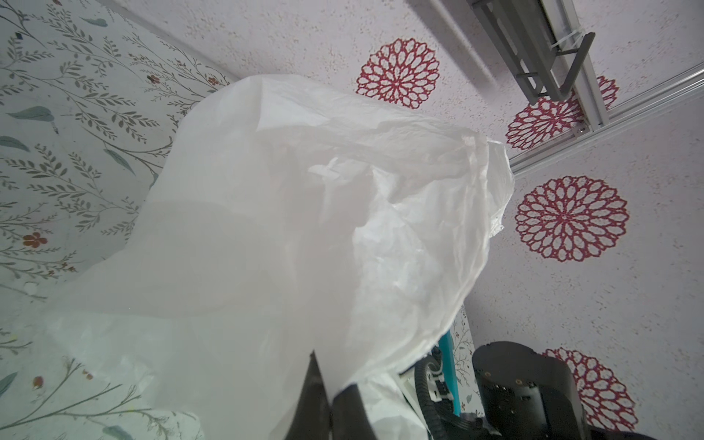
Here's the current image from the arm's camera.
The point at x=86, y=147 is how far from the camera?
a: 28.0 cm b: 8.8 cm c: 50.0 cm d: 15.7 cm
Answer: a
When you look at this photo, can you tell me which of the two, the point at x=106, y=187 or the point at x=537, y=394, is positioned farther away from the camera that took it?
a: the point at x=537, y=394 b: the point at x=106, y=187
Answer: b
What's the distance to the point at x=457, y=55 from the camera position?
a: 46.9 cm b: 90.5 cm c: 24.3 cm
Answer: a
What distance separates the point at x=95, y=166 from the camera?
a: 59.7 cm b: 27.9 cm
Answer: b
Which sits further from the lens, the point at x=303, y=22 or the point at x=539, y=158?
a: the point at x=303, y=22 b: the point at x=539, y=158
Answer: b
